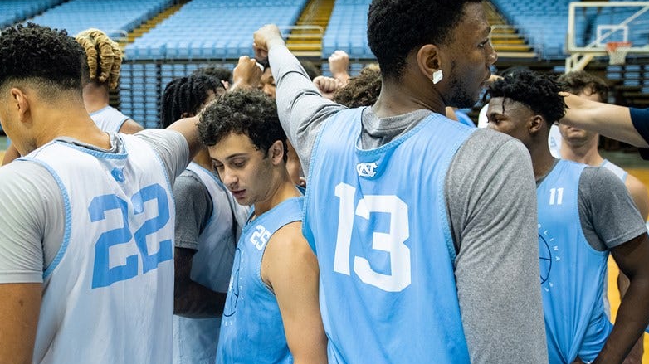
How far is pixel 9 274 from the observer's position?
1.22 metres

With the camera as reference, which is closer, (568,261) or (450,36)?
(450,36)

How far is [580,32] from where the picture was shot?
47.2 ft

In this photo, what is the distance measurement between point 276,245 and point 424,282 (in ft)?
1.87

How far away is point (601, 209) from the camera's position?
200cm

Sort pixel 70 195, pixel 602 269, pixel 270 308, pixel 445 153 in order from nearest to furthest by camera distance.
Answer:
pixel 445 153, pixel 70 195, pixel 270 308, pixel 602 269

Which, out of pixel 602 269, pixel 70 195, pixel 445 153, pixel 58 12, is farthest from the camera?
pixel 58 12

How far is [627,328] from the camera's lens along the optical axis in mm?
1936

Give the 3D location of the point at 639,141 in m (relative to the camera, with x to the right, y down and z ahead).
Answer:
(1.17, -0.15, 2.23)

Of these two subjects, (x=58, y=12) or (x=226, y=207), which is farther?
(x=58, y=12)

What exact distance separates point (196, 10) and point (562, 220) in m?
18.2

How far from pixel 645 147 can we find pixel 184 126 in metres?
1.72

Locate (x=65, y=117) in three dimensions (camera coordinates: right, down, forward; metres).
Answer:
(-0.66, -0.17, 1.48)

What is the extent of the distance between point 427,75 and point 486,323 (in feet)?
1.65

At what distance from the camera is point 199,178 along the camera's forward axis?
2.10 metres

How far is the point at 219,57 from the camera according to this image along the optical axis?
1457 cm

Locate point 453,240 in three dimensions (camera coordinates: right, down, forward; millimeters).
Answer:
(237, 107, 1094)

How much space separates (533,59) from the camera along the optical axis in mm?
13017

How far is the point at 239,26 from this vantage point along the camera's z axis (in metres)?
16.7

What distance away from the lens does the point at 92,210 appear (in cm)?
137

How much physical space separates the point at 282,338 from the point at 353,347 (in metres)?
0.42

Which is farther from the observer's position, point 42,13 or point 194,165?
point 42,13

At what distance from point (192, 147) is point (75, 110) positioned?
52 cm
